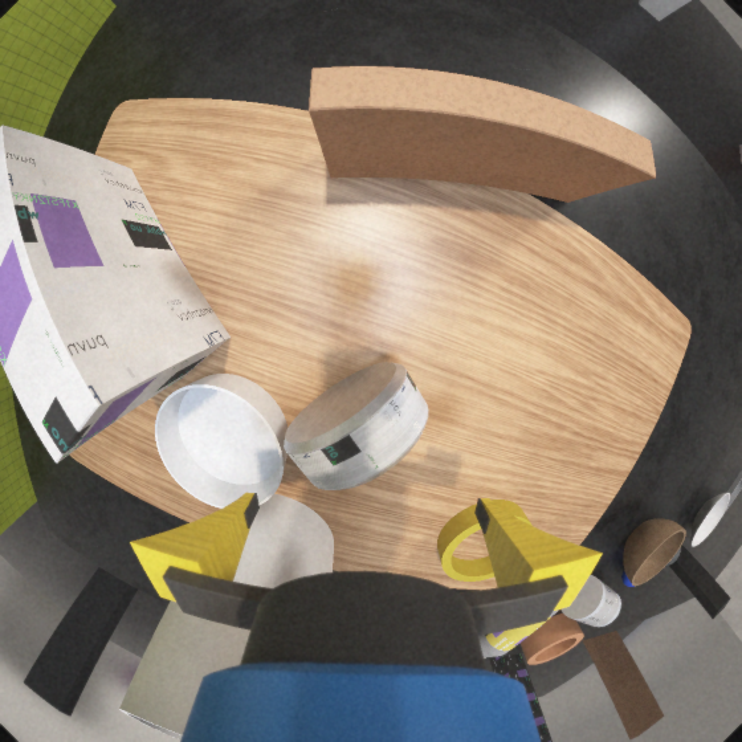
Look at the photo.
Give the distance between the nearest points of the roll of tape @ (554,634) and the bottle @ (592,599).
Approximately 2 cm.
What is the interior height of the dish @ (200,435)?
Approximately 3 cm.
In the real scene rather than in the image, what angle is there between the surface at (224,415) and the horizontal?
Approximately 0 deg.
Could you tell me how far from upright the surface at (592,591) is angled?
Approximately 0 deg.
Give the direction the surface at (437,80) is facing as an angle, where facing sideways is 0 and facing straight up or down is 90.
Approximately 90 deg.
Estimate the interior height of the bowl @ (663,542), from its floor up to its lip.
Approximately 5 cm.
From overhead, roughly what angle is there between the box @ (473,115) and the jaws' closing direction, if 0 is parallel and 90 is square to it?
Approximately 1 deg.
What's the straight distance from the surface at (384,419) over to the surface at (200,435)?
Approximately 17 cm.
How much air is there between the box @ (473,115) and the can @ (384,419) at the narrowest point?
Approximately 12 cm.
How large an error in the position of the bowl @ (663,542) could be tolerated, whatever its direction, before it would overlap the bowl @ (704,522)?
Approximately 12 cm.
